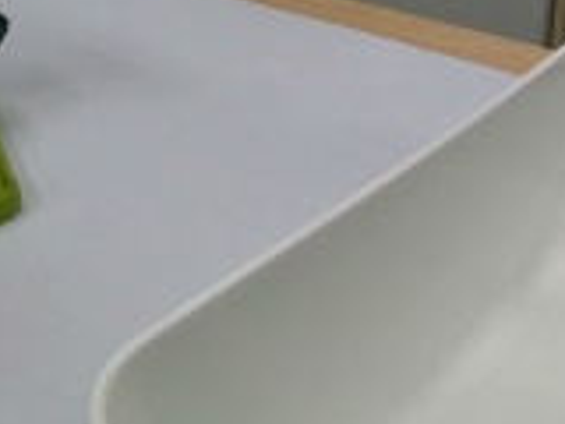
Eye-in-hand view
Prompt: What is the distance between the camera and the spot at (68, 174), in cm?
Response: 39.3 centimeters

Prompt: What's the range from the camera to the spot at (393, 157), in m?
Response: 0.389 meters

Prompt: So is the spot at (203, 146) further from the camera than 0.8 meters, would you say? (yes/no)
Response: no

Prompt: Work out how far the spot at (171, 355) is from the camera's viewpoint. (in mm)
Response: 158 millimeters

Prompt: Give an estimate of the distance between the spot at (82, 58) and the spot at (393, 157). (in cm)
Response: 24.7 centimeters

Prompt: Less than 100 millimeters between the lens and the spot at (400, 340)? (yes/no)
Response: no

